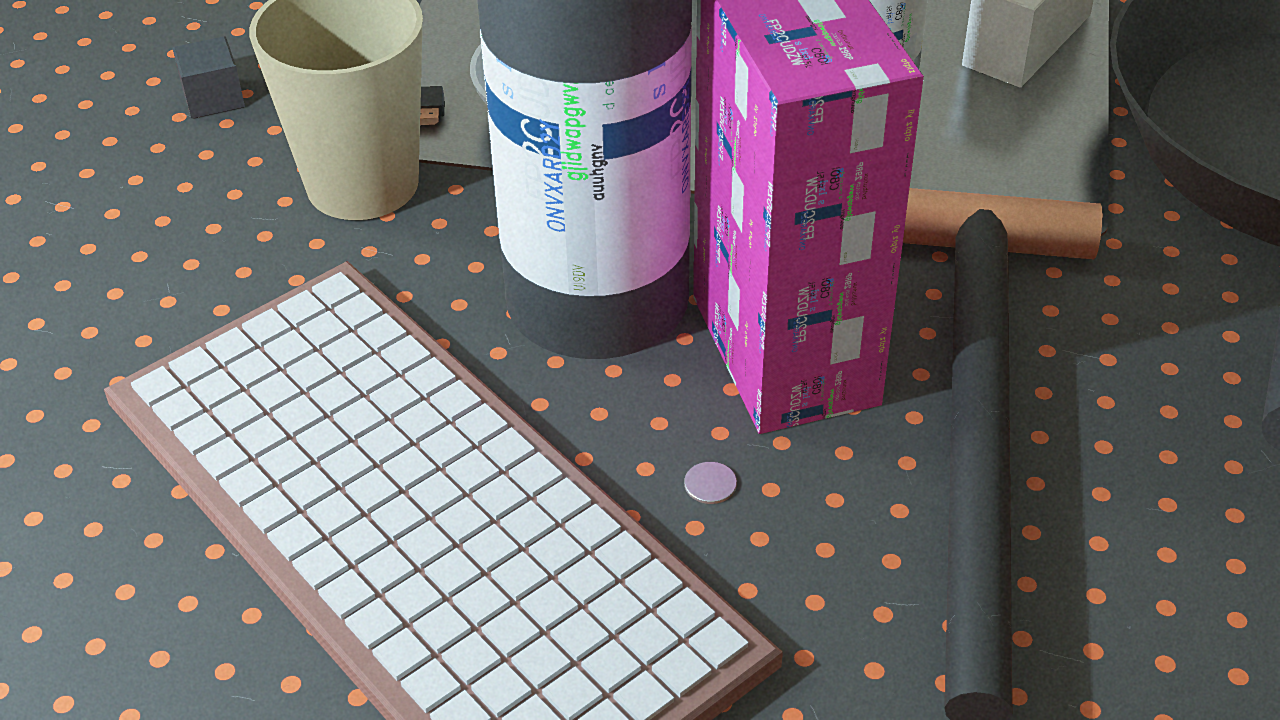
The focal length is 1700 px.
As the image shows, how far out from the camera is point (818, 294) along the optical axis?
2.293 ft

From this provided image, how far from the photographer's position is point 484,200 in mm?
867

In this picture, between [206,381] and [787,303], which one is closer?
[787,303]

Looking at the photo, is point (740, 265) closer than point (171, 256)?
Yes

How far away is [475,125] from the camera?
908 millimetres

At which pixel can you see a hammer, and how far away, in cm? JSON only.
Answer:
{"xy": [986, 419], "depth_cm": 71.7}

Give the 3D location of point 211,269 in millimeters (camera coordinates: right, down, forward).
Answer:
(-210, -44, 832)

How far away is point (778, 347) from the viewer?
0.714 meters

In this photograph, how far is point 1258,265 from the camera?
2.704ft

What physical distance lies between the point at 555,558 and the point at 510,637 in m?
0.042

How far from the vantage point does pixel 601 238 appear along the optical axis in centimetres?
73.3

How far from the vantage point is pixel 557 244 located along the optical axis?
738mm

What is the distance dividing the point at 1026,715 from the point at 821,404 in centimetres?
16.8

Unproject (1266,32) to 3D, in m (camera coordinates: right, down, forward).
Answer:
(0.352, -0.184, 0.954)

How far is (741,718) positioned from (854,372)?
170 millimetres

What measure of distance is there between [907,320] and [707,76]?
169 mm

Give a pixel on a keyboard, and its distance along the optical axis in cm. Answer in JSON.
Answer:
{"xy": [431, 523], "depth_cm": 69.5}

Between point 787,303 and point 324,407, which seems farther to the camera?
point 324,407

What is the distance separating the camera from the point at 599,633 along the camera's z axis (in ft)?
2.150
